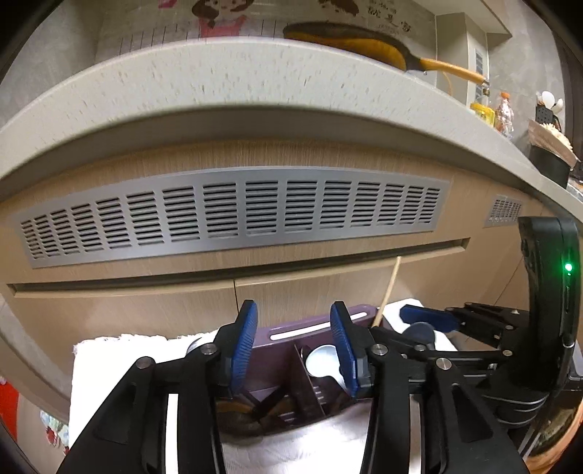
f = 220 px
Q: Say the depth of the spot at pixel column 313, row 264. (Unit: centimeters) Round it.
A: From the lens, the spot at pixel column 313, row 264 is about 27 cm away.
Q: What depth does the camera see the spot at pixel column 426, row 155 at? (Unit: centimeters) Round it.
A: The spot at pixel column 426, row 155 sits 22 cm from the camera.
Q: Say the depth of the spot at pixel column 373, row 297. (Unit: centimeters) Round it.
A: In camera coordinates, the spot at pixel column 373, row 297 has a depth of 33 cm.
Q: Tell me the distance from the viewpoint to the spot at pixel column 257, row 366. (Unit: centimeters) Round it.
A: The spot at pixel column 257, row 366 lies at roughly 18 cm from the camera.
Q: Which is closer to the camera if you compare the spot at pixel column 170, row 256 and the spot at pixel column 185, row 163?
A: In the comparison between the spot at pixel column 170, row 256 and the spot at pixel column 185, row 163, the closer to the camera is the spot at pixel column 185, row 163.
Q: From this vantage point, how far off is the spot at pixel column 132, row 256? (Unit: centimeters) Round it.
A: From the viewpoint of this photo, the spot at pixel column 132, row 256 is 19 cm away.
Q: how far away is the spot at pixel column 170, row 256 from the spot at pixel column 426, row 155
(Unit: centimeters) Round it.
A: The 3D distance between the spot at pixel column 426, row 155 and the spot at pixel column 170, row 256 comes to 31 cm.
